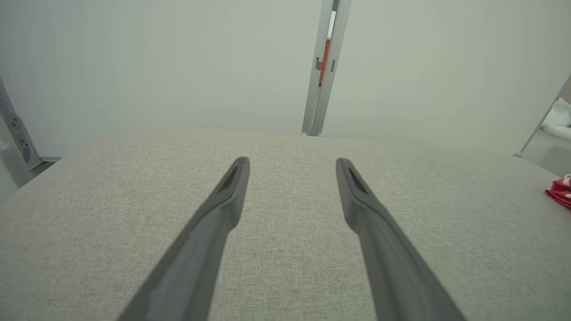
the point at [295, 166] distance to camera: 35.3 centimeters
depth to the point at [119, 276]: 18.3 centimeters
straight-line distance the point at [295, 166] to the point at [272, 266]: 17.2 centimeters
